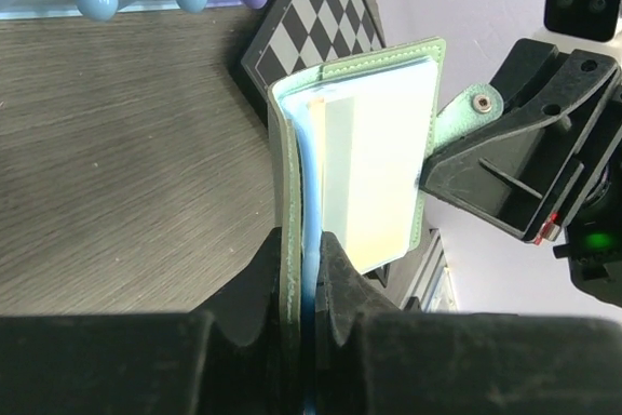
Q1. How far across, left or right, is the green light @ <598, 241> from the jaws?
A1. Right by 20.4 centimeters

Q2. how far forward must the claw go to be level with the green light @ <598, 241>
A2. 9.0 centimeters

